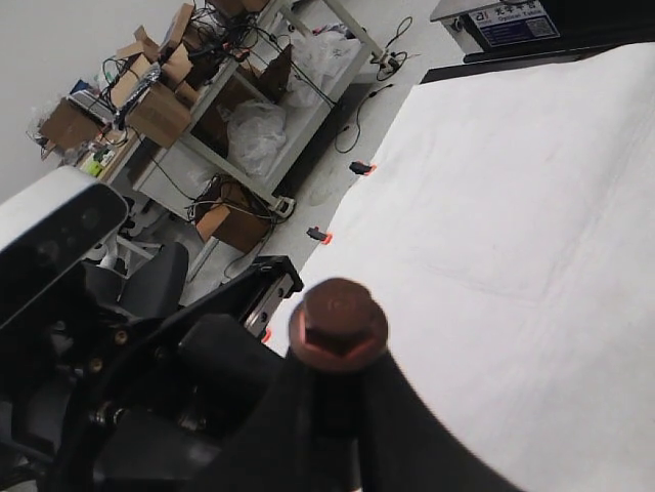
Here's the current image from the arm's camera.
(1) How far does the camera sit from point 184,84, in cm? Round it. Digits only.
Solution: 252
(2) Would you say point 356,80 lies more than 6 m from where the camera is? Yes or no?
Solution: No
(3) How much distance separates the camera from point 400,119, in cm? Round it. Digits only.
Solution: 81
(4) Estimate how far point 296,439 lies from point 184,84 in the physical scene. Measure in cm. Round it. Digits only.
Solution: 265
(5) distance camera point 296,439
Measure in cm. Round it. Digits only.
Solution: 8
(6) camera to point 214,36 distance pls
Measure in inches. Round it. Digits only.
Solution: 104
